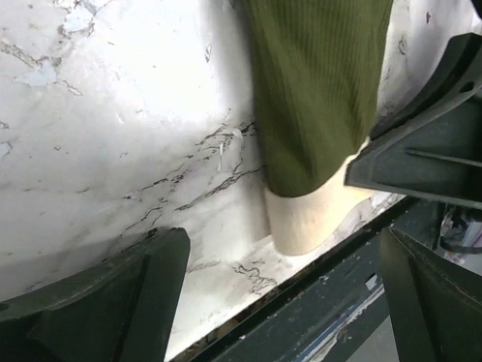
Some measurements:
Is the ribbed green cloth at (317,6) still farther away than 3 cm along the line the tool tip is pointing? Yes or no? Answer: Yes
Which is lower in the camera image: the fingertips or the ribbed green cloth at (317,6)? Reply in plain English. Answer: The fingertips are lower in the camera image.
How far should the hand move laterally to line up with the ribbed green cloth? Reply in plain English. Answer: Lining my fingers up with the ribbed green cloth takes a sideways move of 1.4 cm to the right.
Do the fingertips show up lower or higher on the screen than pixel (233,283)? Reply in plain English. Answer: In the image, the fingertips appear higher than pixel (233,283).
